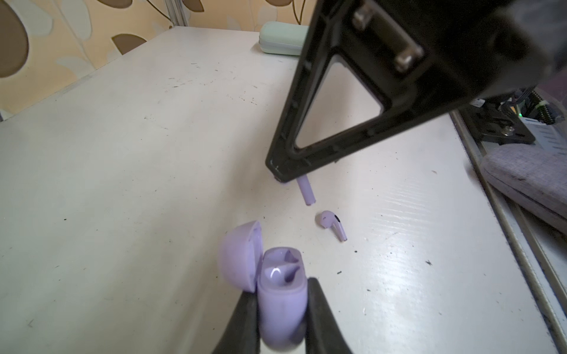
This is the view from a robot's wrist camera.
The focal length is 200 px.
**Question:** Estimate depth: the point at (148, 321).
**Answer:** That's 156 mm.

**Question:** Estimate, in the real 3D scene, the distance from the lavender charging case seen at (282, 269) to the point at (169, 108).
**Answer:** Close to 354 mm.

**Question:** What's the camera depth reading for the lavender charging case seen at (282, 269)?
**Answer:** That's 85 mm.

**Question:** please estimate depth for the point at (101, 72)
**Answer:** Close to 432 mm.

